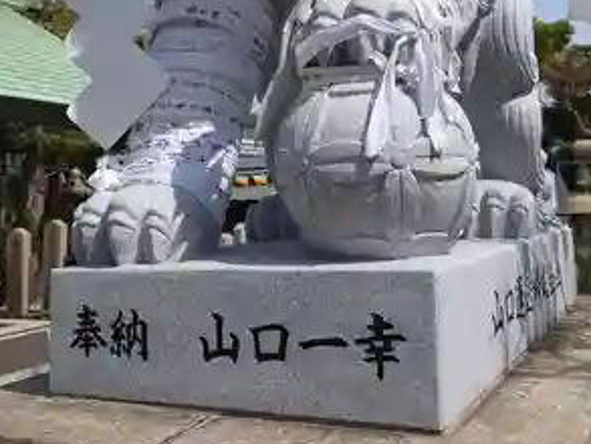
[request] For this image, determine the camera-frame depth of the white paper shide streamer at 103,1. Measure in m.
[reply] 2.838 metres, roughly.
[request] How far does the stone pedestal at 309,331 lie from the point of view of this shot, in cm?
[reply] Around 236.8 centimetres.
